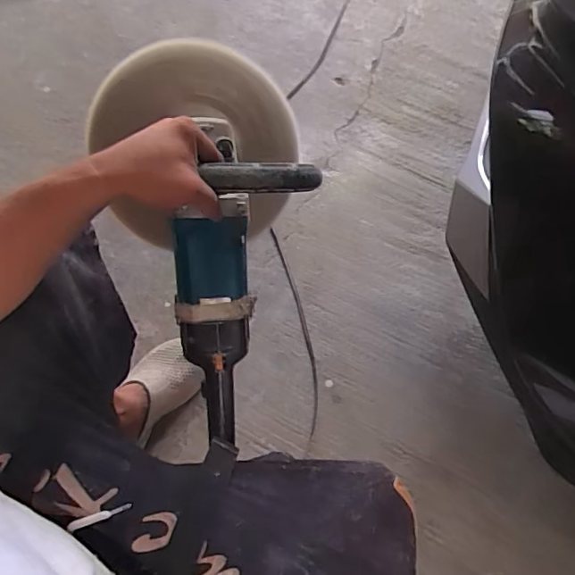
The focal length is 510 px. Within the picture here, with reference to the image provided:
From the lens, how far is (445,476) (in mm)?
846

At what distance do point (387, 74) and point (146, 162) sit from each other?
949 millimetres

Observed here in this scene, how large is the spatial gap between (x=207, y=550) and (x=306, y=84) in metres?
1.024

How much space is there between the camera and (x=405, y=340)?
954mm

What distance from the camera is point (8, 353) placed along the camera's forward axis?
0.459 meters

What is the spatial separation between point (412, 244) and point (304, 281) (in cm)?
23.6

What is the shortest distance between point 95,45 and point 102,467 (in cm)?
116.6

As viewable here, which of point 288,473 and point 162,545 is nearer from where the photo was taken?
point 162,545

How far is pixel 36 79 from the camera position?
1.228 meters

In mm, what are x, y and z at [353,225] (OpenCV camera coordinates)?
(136, -128, 1062)

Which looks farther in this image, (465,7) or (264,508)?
(465,7)

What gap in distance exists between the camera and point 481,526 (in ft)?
2.656

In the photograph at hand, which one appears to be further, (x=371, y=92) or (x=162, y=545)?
(x=371, y=92)

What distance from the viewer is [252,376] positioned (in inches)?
36.36

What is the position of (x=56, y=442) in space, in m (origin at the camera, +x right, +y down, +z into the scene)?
(-0.211, 0.142, 0.469)

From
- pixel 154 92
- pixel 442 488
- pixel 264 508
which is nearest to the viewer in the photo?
pixel 264 508

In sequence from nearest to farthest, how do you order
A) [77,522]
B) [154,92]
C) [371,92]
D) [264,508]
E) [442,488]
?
[77,522], [264,508], [154,92], [442,488], [371,92]

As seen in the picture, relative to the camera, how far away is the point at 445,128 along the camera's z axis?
1.157 meters

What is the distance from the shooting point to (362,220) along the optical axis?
106.7cm

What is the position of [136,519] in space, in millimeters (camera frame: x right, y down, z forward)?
(-138, 211, 468)

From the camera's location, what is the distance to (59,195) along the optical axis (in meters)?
0.423

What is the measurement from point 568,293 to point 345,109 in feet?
2.262

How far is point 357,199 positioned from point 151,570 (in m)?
0.813
